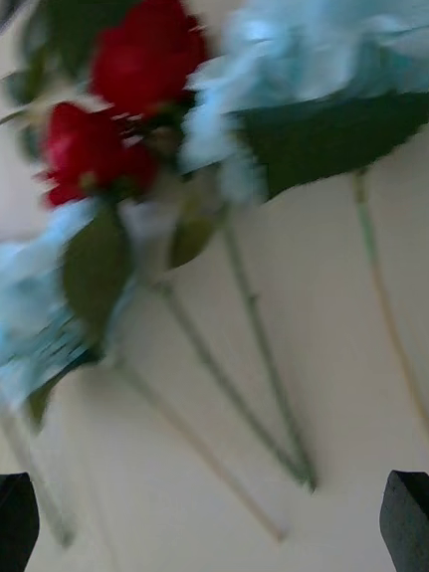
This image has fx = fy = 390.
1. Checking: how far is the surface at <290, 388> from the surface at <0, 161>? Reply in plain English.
The direct distance between the surface at <290, 388> and the surface at <0, 161> works out to 37.0 centimetres.
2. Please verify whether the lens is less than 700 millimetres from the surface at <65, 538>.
Yes.
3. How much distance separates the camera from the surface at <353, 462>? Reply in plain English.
Looking through the camera, the surface at <353, 462> is about 25.6 centimetres away.
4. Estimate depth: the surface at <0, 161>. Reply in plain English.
The estimated depth of the surface at <0, 161> from the camera is 40.6 centimetres.
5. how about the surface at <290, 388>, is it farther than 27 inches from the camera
No.
